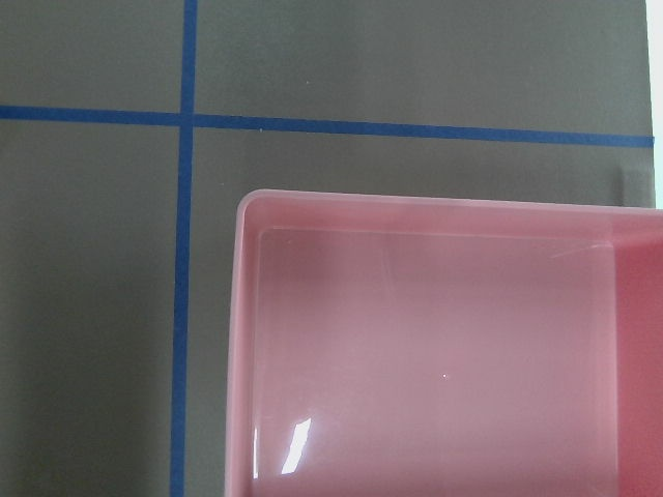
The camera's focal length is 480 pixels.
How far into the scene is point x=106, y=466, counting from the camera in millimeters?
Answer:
347 millimeters
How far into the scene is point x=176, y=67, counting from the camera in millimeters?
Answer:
372 millimeters
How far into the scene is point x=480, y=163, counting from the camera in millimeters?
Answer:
402 millimeters
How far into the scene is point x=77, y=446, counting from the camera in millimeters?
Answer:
345 millimeters
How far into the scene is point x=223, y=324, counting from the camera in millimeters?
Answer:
365 millimeters
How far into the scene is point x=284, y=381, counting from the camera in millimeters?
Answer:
365 millimeters
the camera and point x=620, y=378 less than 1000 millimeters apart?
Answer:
yes
